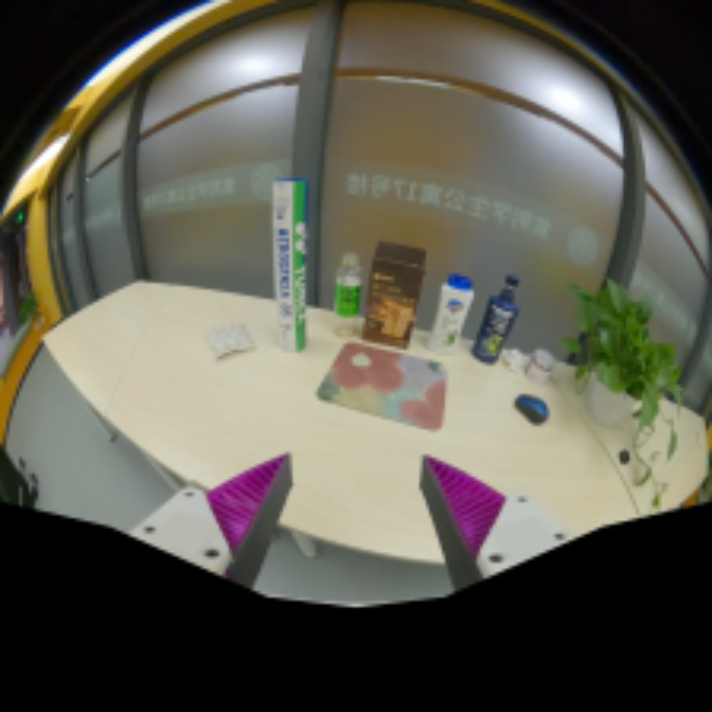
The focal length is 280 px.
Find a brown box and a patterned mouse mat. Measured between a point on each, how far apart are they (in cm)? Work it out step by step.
Brown box: pixel (395, 294), depth: about 60.7 cm
Patterned mouse mat: pixel (379, 383), depth: about 58.8 cm
Gap across the image: about 19.9 cm
Depth gap = 60.7 - 58.8 = 1.9 cm
Straight-line distance = sqrt(gap across the image^2 + depth gap^2) = sqrt(19.9^2 + 1.9^2) = 20.0 cm
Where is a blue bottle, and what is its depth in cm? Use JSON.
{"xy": [500, 316], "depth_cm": 58.8}
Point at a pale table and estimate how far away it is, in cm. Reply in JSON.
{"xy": [192, 389], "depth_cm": 52.2}
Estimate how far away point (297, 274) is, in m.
0.533
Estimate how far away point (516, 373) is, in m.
0.652
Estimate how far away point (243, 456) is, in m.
0.421
